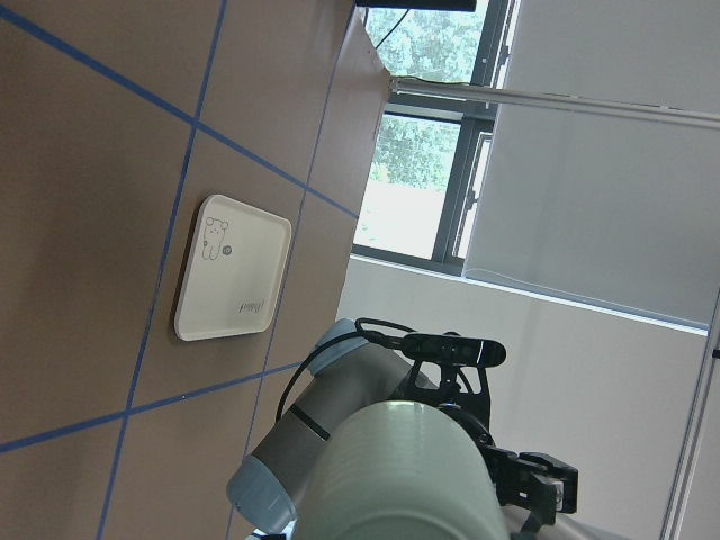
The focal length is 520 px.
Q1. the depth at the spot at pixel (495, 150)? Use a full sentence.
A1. The spot at pixel (495, 150) lies at roughly 8.2 feet from the camera.

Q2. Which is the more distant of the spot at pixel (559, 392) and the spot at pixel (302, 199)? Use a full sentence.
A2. Seen from the camera, of the spot at pixel (559, 392) and the spot at pixel (302, 199) the further one is the spot at pixel (559, 392).

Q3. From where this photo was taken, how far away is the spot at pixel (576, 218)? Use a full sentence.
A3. The distance from the camera to the spot at pixel (576, 218) is 7.8 feet.

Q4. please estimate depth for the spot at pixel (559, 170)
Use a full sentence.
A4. In camera coordinates, the spot at pixel (559, 170) has a depth of 7.9 feet.

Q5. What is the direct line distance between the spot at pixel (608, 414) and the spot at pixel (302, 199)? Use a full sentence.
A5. The spot at pixel (608, 414) and the spot at pixel (302, 199) sit about 6.0 feet from each other.

